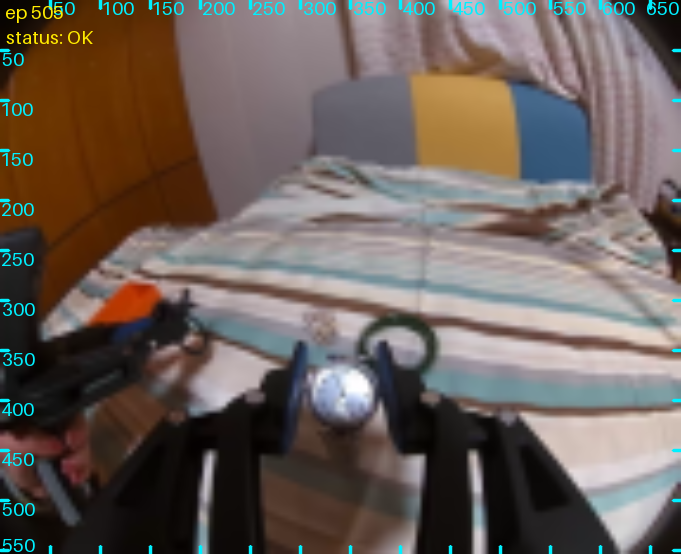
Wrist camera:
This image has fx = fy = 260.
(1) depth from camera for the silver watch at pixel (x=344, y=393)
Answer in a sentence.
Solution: The camera sees the silver watch at pixel (x=344, y=393) at a depth of 3.9 inches.
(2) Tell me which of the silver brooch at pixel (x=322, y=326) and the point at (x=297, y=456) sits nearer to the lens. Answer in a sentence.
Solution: Looking at the silver brooch at pixel (x=322, y=326) and the point at (x=297, y=456), the camera sits closer to the point at (x=297, y=456).
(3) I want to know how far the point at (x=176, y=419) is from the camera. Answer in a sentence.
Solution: Measured from the camera, the point at (x=176, y=419) is 2.4 inches away.
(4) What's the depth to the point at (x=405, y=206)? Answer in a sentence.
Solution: The distance between the lens and the point at (x=405, y=206) is 20.1 inches.
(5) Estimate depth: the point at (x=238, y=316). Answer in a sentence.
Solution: From the lens, the point at (x=238, y=316) is about 11.2 inches away.
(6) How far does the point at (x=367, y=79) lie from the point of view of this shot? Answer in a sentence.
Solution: The camera's distance to the point at (x=367, y=79) comes out to 29.3 inches.
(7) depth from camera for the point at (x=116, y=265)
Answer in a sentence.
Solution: The point at (x=116, y=265) sits 20.5 inches from the camera.
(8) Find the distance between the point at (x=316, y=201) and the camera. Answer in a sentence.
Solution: Looking through the camera, the point at (x=316, y=201) is about 22.2 inches away.
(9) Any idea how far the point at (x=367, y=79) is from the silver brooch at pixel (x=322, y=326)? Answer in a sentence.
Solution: Going straight from the point at (x=367, y=79) to the silver brooch at pixel (x=322, y=326) covers 37.3 inches.
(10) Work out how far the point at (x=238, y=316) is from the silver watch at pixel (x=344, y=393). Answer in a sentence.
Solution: Between the point at (x=238, y=316) and the silver watch at pixel (x=344, y=393), the distance is 8.7 inches.
